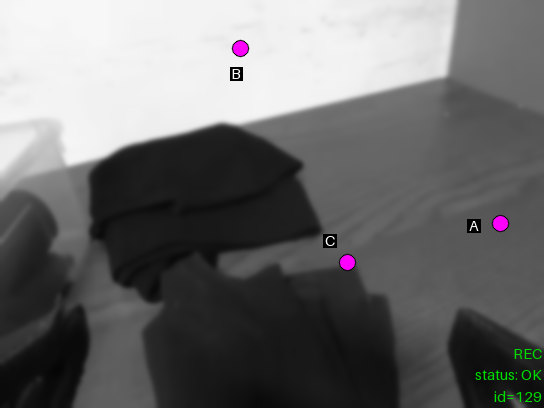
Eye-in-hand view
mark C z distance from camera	31.9 centimetres.
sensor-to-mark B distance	53.1 centimetres.
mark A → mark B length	40.2 centimetres.
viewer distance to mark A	33.5 centimetres.
